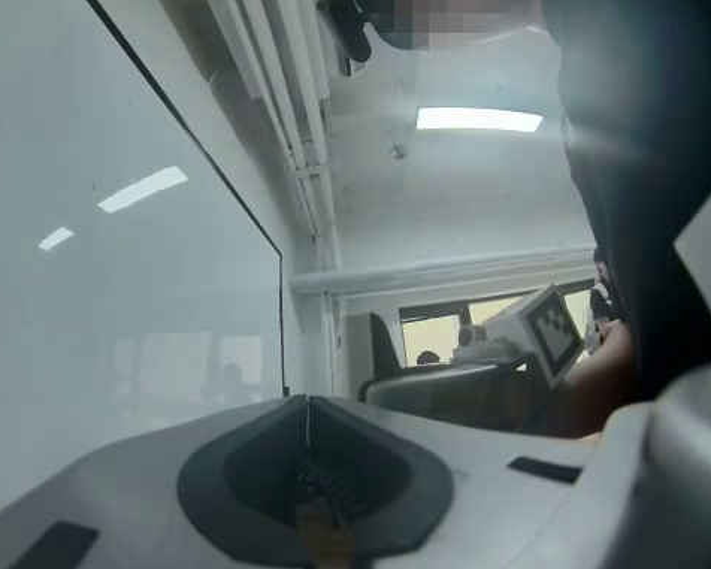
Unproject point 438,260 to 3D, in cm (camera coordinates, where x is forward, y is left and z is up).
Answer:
(231.6, -85.4, 24.3)

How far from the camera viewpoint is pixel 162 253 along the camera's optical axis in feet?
0.931

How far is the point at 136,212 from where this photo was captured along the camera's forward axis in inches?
9.01

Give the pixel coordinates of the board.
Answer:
[26,248]

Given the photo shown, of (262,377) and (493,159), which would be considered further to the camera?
(493,159)

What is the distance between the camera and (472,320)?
116.99 inches

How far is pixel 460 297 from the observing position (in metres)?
2.904

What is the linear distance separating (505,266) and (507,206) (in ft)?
3.995

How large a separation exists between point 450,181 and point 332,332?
2.571 metres

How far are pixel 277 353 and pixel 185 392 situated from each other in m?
0.504

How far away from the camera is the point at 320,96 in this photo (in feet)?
4.219

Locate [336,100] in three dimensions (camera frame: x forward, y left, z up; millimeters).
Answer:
(1821, 105, 1765)

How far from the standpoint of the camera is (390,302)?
2.784 m

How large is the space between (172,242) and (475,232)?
131.04 inches

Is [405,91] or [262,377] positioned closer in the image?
[262,377]

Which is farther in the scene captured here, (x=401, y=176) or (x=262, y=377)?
(x=401, y=176)

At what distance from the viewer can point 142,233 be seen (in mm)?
242

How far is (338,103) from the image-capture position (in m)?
1.849
